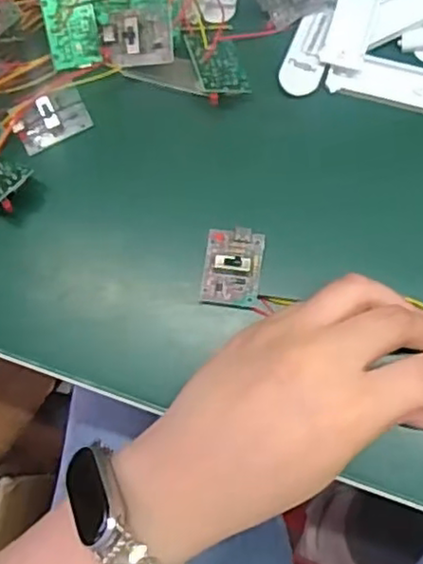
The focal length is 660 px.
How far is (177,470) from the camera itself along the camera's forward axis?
0.260m

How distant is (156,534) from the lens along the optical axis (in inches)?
9.94

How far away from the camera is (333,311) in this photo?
0.268 m

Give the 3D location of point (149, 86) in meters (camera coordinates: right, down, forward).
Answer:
(-0.031, -0.096, 0.323)

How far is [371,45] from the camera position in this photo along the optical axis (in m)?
0.319

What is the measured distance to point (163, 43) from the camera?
0.308m

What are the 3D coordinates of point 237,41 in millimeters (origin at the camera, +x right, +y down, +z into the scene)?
(13, -119, 326)

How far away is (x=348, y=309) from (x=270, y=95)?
117 millimetres

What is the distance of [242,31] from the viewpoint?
33.0 centimetres

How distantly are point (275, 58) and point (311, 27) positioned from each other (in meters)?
0.023

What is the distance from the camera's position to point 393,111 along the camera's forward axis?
1.053ft

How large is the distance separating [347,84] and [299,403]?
16.2 cm

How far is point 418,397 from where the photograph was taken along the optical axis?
0.819ft

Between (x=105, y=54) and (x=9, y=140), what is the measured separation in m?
0.063

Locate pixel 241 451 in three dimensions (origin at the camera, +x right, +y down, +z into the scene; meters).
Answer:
(0.011, 0.065, 0.252)

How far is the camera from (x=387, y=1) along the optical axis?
0.316 meters
